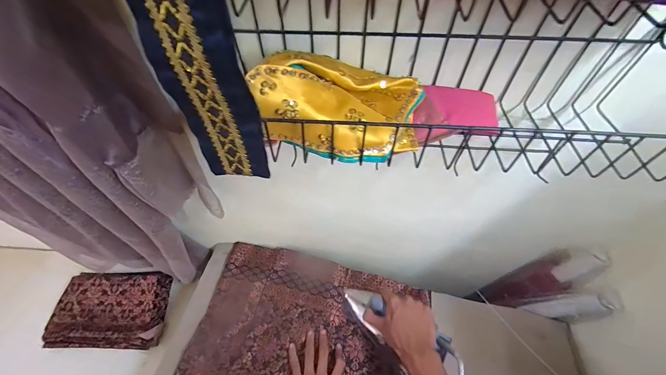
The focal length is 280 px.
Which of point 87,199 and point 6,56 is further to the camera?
point 87,199

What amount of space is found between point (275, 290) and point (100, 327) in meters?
0.450

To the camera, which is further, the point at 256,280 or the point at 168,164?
the point at 256,280

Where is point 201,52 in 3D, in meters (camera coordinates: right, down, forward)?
(-0.075, -0.077, 0.162)

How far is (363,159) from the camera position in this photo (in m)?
0.262

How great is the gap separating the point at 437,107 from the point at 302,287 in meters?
0.504

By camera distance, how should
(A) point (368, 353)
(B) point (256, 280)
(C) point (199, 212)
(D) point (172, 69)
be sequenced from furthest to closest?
(C) point (199, 212) → (B) point (256, 280) → (A) point (368, 353) → (D) point (172, 69)

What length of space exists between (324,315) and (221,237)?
14.78 inches

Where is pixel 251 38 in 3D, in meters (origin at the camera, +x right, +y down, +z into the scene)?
(-0.084, -0.153, 0.291)

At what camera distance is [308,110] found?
0.234 metres

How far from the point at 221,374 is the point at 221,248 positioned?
0.874 feet

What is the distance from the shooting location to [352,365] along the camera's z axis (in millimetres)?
560

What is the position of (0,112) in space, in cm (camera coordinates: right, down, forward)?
(-39.9, -9.0, 34.0)

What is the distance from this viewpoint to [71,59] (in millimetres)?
276

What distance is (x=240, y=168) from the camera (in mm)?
238

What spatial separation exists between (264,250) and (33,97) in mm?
506

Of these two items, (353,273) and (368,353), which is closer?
(368,353)

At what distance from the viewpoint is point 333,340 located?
23.11 inches

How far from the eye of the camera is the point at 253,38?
0.957 feet

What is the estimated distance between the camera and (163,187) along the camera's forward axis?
44.3 centimetres

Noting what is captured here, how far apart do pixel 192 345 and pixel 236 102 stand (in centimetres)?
57.4

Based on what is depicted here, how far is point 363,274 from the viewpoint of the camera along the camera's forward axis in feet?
2.202

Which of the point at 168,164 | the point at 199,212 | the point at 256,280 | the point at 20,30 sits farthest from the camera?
the point at 199,212
